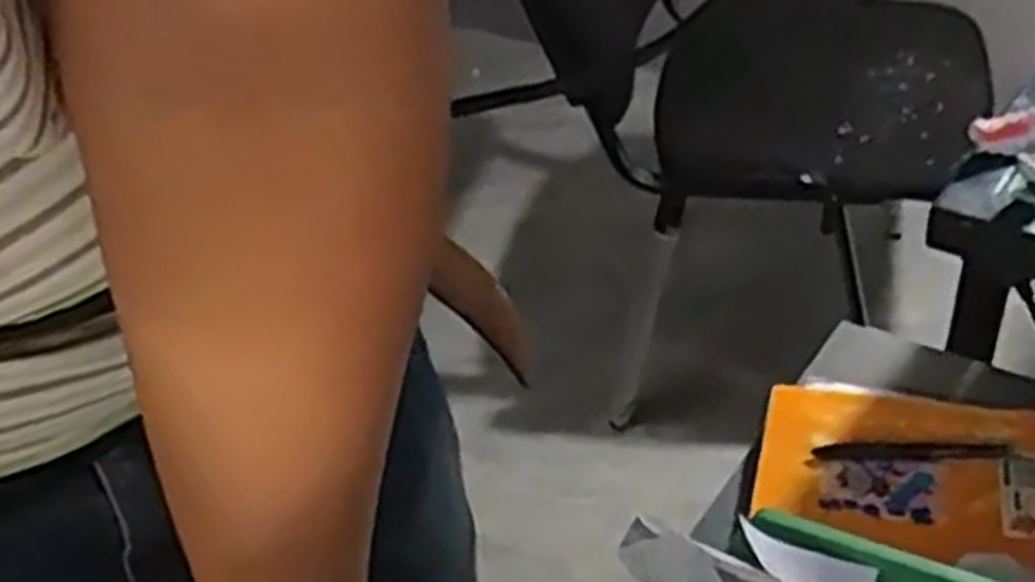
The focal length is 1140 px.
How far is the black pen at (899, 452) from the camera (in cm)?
79.1
